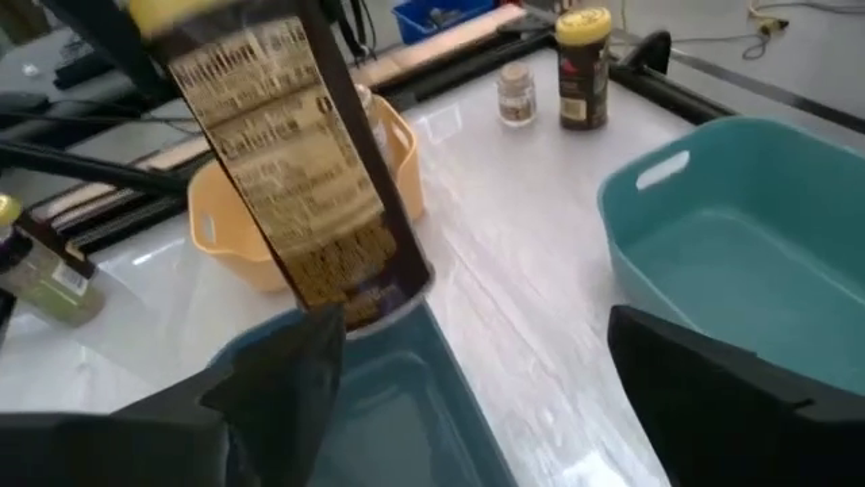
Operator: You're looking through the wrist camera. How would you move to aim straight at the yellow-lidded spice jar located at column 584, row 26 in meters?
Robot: 0.117 metres to the right / 0.102 metres up
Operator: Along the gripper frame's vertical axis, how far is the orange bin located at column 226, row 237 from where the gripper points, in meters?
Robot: 0.084 metres down
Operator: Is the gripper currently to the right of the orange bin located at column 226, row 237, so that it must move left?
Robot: yes
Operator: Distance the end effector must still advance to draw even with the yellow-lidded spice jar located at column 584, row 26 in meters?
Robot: roughly 0.333 metres
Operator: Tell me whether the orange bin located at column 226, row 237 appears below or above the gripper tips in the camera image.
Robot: above
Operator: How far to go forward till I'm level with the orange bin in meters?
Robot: roughly 0.298 metres
